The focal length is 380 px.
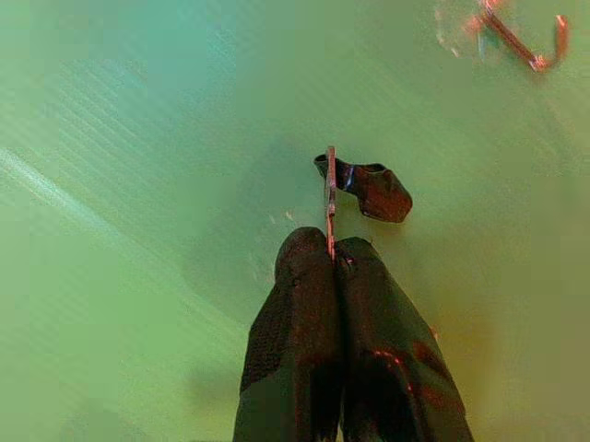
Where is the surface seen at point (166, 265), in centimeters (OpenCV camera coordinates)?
(-4.0, 1.4, 11.3)

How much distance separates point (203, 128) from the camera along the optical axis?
0.11 m

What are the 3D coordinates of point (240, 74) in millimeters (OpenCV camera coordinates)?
(-16, -41, 105)

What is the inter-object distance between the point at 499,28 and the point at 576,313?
9.2 centimetres

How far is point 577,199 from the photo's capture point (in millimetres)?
115

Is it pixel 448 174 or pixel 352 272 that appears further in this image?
pixel 448 174

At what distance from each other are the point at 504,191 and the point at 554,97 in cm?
3.1

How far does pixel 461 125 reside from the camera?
0.361 ft

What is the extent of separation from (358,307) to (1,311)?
110 millimetres

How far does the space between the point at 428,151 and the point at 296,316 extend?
69mm

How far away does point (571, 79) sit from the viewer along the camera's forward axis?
10.9 centimetres

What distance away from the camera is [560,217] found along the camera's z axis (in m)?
0.12

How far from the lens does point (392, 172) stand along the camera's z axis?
103 mm

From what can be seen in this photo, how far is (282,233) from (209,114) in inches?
1.58

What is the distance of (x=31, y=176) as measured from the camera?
0.11 m

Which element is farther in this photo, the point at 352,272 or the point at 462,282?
the point at 462,282

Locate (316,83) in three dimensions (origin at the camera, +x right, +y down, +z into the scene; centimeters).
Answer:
(0.5, -3.9, 10.6)

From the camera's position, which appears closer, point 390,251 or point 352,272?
point 352,272

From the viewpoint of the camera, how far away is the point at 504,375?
0.12 m

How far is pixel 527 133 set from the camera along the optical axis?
0.11m

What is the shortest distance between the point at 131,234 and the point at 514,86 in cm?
12.1
